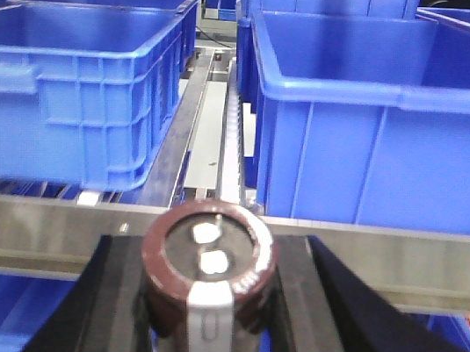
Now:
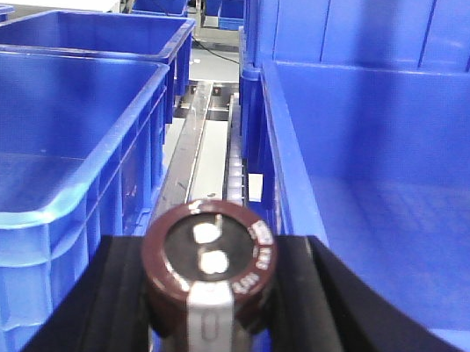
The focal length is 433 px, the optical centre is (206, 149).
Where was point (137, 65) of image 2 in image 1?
[160, 16]
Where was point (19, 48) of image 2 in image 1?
[73, 4]
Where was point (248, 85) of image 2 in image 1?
[242, 33]
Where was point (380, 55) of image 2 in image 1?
[339, 7]
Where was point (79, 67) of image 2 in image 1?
[117, 17]
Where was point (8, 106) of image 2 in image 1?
[63, 49]
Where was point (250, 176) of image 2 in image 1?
[244, 105]
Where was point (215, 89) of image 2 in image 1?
[216, 54]
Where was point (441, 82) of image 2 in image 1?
[382, 27]
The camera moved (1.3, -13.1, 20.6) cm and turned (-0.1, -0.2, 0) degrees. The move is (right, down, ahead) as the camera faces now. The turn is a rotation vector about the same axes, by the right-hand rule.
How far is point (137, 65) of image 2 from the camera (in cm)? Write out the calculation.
In image 1: (160, 16)
Lens distortion: small
Corrected for the turn = (160, 16) rotated by (0.1, 0.2, 0) degrees = (162, 15)
Shift in y = 15 - 65 = -50 px
Pixels from centre = 15 - 149 = -134 px
Depth = (focal length · move down - pixels from centre · move ahead) / shift = (433 · (-13.1) - (-134) · 20.6) / (-50) = (-5672.3 - (-2760.4)) / (-50) = -2911.9 / (-50) = 58.2 cm
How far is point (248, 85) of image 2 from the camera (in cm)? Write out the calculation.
In image 1: (242, 33)
Lens distortion: small
Corrected for the turn = (242, 33) rotated by (0.1, 0.2, 0) degrees = (244, 32)
Shift in y = 32 - 85 = -53 px
Pixels from centre = 32 - 149 = -117 px
Depth = (focal length · move down - pixels from centre · move ahead) / shift = (433 · (-13.1) - (-117) · 20.6) / (-53) = (-5672.3 - (-2410.2)) / (-53) = -3262.1 / (-53) = 61.5 cm
